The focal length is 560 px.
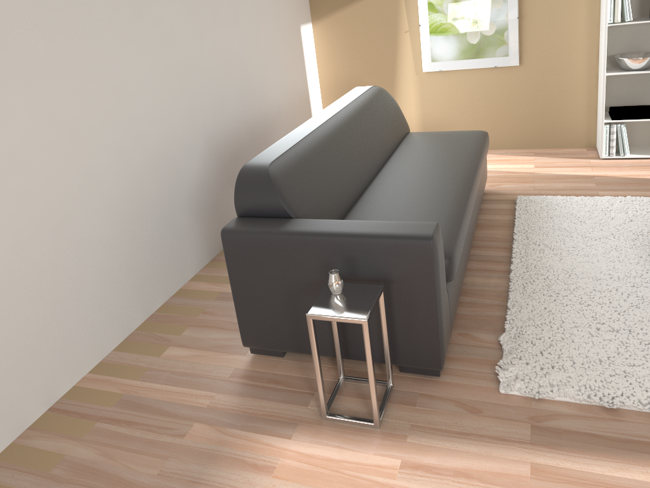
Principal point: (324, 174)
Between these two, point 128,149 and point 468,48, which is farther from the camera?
point 468,48

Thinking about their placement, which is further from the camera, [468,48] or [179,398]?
[468,48]

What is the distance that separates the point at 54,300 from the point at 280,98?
2573mm

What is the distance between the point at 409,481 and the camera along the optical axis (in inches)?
72.1

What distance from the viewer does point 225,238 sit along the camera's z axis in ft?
7.74

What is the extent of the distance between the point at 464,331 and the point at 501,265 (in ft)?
2.15

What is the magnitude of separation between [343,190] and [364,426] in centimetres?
115

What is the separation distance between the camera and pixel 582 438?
191cm

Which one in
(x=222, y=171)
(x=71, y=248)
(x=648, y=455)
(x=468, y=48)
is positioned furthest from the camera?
(x=468, y=48)

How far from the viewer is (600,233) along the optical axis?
3216 mm

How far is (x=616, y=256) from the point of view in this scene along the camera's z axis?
297 cm

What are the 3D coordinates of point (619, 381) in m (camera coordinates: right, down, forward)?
(1.10, 0.77, 2.09)

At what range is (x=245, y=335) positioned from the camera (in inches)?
98.7

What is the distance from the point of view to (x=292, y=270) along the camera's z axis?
2295 millimetres

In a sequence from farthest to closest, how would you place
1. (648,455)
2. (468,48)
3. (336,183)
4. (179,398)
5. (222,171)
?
(468,48), (222,171), (336,183), (179,398), (648,455)

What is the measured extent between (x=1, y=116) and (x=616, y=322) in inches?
106

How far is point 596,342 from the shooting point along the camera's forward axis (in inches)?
91.3

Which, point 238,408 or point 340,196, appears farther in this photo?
point 340,196

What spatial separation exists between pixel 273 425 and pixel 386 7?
12.4 feet

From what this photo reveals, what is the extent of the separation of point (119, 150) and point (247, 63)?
1.49m

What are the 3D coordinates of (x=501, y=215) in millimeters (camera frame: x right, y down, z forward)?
(1166, 270, 3698)

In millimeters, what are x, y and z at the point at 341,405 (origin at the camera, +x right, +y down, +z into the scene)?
(66, 908, 2205)

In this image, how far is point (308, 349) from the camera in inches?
95.0
